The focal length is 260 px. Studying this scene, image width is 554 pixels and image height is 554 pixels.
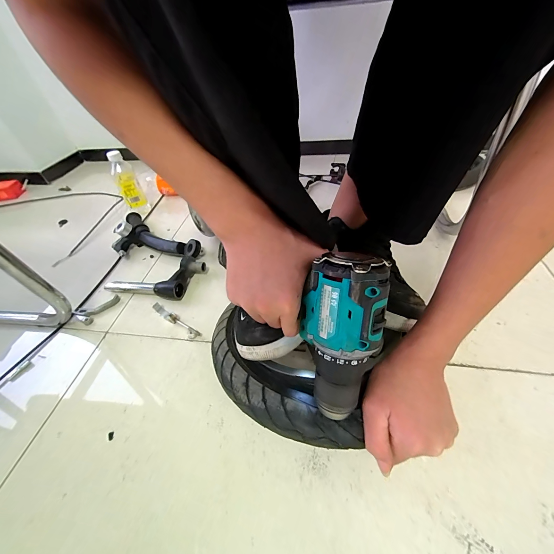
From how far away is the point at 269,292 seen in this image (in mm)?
229

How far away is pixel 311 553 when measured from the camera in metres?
0.26

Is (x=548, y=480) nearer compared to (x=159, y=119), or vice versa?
(x=159, y=119)

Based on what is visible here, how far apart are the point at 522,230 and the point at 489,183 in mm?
49

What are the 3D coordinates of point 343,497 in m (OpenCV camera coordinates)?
(0.074, 0.246, 0.293)

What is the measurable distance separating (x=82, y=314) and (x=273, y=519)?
0.47 meters

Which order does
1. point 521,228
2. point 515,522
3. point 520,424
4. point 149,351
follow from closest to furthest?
point 521,228 < point 515,522 < point 520,424 < point 149,351

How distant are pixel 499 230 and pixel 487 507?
0.29 metres

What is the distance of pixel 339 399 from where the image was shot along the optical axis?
237mm

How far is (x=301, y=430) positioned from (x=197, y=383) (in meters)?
0.21

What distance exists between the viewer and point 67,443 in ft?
1.17

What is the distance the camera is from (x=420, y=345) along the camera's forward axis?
0.816 feet

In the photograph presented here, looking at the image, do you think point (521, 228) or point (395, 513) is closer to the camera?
point (521, 228)

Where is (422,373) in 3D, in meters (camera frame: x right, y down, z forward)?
(0.135, 0.090, 0.245)

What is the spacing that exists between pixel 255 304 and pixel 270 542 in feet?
0.83

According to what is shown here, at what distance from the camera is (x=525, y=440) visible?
1.041 feet

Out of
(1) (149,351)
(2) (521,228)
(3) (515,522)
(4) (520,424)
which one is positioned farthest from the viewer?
(1) (149,351)

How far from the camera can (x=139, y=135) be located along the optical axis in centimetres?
22.0

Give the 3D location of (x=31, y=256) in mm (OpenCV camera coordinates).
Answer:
(-636, -52, 682)

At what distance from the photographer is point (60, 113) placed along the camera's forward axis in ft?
3.37

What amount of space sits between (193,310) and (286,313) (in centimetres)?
32.0

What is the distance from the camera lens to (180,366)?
0.42 m

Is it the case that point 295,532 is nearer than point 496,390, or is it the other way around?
point 295,532
